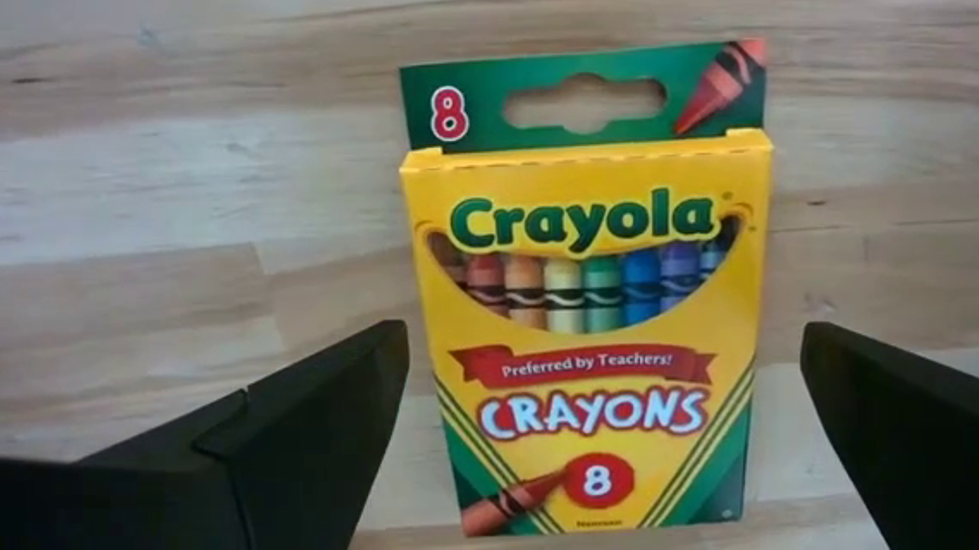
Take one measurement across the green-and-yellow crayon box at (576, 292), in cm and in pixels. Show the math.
Real size ≈ 6.8 cm
Endpoints: (424, 304), (761, 279)
Size in pixels = √((761 - 424)² + (304 - 279)²) = 338 px
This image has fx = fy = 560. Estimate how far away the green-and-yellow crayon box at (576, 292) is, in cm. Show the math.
Depth = focal length · real size / size in pixels = 560 · 6.8 / 338 = 11.3 cm
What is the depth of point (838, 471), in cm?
15.1
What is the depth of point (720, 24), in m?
0.109
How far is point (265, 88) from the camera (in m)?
0.114
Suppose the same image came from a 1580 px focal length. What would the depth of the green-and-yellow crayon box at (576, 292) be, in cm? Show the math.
Depth = focal length · real size / size in pixels = 1580 · 6.8 / 338 = 31.8 cm
